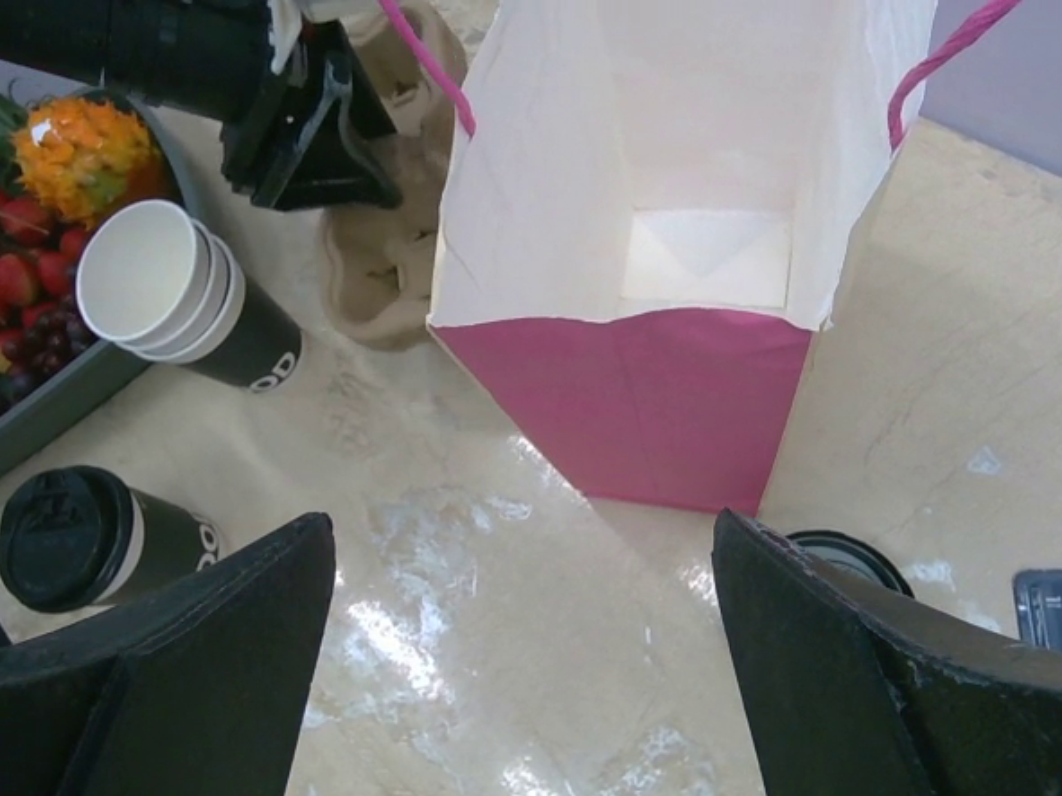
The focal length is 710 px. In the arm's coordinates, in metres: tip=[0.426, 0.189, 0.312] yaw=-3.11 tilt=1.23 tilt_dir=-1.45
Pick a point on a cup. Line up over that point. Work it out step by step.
Cup: pixel (85, 539)
Going straight down, the gripper lands at: (650, 632)
Offset right in the picture ~ -0.307 m
Offset up in the picture ~ 0.048 m
Picture right, in the arm's axes = (cos(yaw), sin(yaw)) = (cos(-3.11), sin(-3.11)) = (-1.000, -0.032)
Picture up, in the arm's axes = (-sin(yaw), cos(yaw)) = (0.032, -1.000)
Move = offset right * picture right + offset up * picture up = -0.307 * (-1.000, -0.032) + 0.048 * (0.032, -1.000) = (0.309, -0.038) m
Goal = tip + move = (0.426, 0.189) + (0.309, -0.038) = (0.735, 0.151) m
Distance to move = sqrt(0.309**2 + (-0.038)**2) = 0.311 m
Lined up before the move (within 0.02 m)? 0.311 >= 0.02, so no
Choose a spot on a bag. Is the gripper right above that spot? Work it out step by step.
Bag: pixel (663, 184)
Going straight down, the gripper lands at: (650, 632)
Offset right in the picture ~ 0.029 m
Offset up in the picture ~ 0.282 m
Picture right, in the arm's axes = (cos(yaw), sin(yaw)) = (cos(-3.11), sin(-3.11)) = (-1.000, -0.032)
Picture up, in the arm's axes = (-sin(yaw), cos(yaw)) = (0.032, -1.000)
Move = offset right * picture right + offset up * picture up = 0.029 * (-1.000, -0.032) + 0.282 * (0.032, -1.000) = (-0.020, -0.283) m
Goal = tip + move = (0.426, 0.189) + (-0.020, -0.283) = (0.406, -0.094) m
Distance to move = sqrt((-0.020)**2 + (-0.283)**2) = 0.284 m
Lined up (within 0.02 m)? 0.284 >= 0.02, so no
